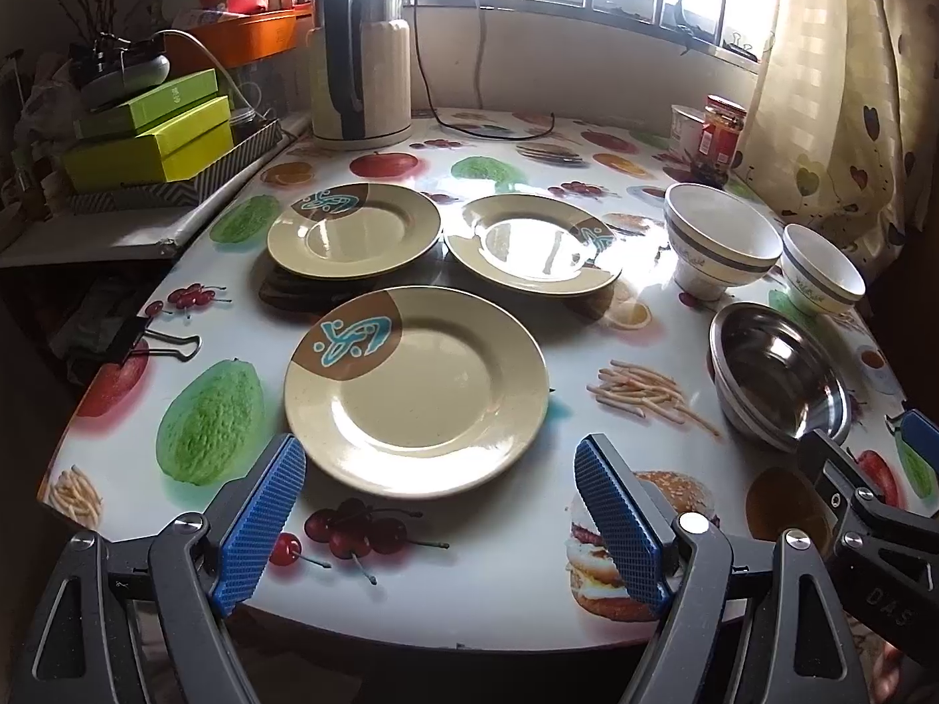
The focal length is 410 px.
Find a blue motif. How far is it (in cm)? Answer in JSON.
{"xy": [374, 330], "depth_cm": 26.0}
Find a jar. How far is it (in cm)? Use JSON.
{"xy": [724, 117], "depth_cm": 41.0}
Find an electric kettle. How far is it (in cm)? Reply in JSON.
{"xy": [359, 36], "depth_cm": 38.8}
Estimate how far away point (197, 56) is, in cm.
42.7
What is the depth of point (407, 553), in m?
0.168
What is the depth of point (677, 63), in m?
0.553
